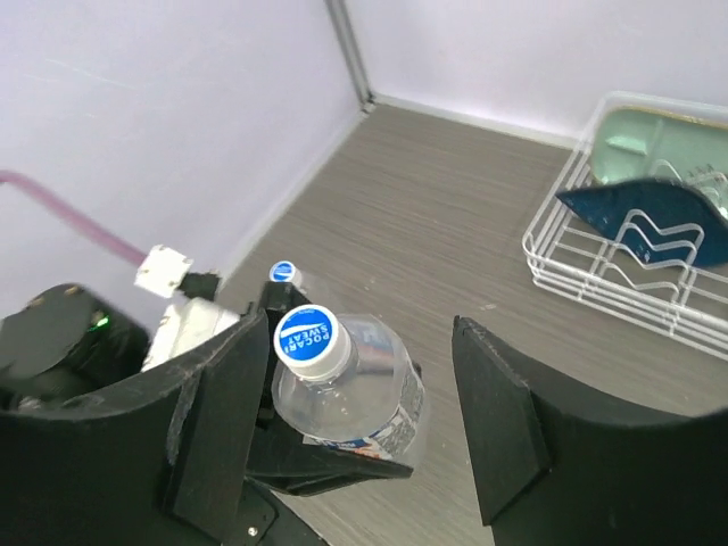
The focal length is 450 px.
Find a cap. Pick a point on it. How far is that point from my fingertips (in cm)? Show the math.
Where the fingertips would meet: at (357, 326), depth ≈ 14.9 cm
Cap: at (312, 344), depth ≈ 19.1 cm
Forward = object depth − fingertip depth = 19.1 − 14.9 = 4.2 cm
Right of the fingertips ≈ -2.0 cm
Down from the fingertips ≈ 1.3 cm
Total distance = √(forward² + right² + down²) = √(4.2² + (-2.0)² + 1.3²) = 4.8 cm
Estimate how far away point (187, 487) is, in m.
0.085
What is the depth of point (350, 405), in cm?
21.9
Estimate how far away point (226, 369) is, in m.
0.108
